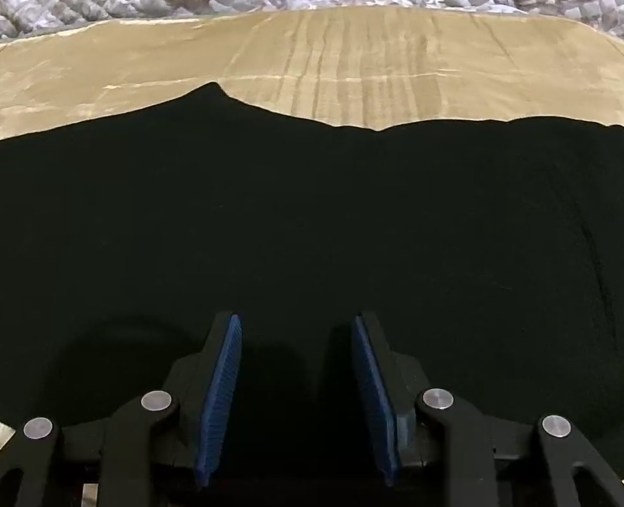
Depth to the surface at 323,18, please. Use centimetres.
35.8 cm
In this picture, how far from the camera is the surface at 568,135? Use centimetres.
17.9 cm
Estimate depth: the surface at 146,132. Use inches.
8.9 in
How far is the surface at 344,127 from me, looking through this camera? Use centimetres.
22.3 cm
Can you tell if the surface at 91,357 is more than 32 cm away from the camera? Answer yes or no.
No
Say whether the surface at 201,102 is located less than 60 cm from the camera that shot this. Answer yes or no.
Yes
